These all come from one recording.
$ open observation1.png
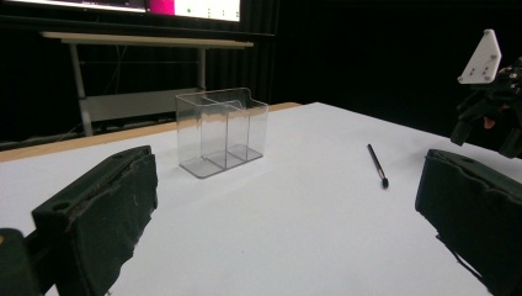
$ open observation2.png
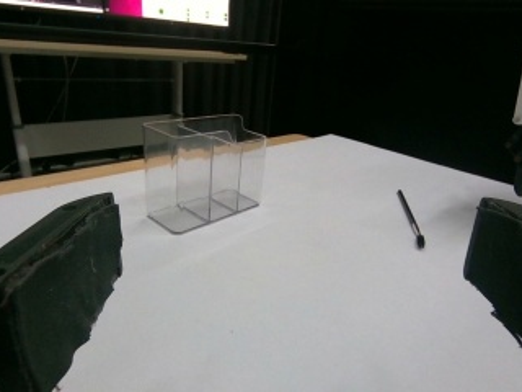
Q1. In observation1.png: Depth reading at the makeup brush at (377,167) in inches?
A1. Estimated at 17.2 inches.

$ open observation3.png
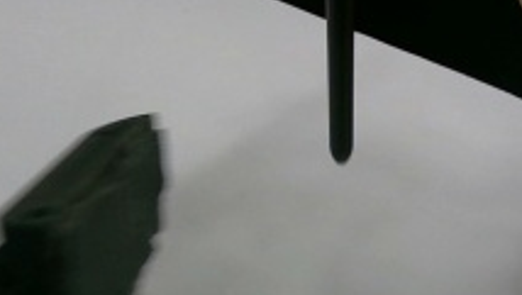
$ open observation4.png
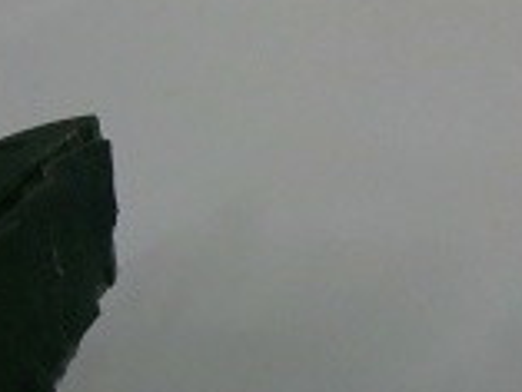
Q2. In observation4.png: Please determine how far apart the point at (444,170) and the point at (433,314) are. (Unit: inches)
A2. Roughly 1.7 inches.

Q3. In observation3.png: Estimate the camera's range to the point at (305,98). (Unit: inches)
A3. It's about 16.3 inches away.

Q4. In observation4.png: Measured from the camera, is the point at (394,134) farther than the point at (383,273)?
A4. Yes

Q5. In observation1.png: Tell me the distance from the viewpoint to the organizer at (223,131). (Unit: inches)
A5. 14.1 inches.

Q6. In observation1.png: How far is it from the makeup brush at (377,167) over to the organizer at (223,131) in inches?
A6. roughly 10.2 inches

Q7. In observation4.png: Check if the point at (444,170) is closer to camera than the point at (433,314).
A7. No

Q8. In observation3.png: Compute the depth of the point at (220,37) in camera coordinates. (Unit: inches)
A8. Looks like 18.8 inches.

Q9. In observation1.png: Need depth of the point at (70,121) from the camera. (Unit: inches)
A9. I'd say 77.7 inches.

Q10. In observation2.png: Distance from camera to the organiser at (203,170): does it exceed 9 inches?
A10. Yes

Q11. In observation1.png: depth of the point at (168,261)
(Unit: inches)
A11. Approximately 9.1 inches.

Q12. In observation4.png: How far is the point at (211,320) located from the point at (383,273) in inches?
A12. I'd say 1.6 inches.

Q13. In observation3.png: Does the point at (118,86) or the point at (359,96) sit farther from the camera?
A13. My answer is the point at (359,96).

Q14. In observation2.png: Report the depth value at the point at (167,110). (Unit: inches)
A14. About 88.5 inches.

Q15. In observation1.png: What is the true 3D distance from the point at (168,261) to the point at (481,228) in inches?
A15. They're about 8.9 inches apart.

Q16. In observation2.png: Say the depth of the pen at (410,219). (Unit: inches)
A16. It's 17.3 inches away.

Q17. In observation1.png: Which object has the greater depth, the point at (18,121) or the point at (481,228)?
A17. The point at (18,121), by depth.

